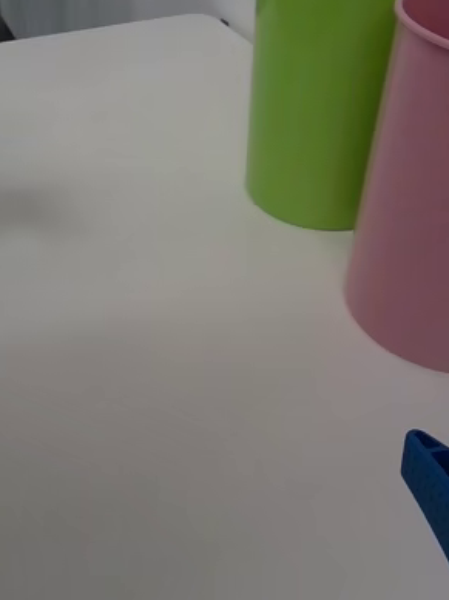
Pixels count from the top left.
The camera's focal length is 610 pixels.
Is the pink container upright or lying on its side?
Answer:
Upright
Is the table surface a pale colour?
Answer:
Yes, the table surface is pale.
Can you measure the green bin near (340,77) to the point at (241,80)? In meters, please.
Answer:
around 0.360 meters
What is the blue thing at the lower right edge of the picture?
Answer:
Probably a gripper finger
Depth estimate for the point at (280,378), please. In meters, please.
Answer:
around 0.433 meters
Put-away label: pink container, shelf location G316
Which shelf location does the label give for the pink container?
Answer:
The label gives shelf location G316.
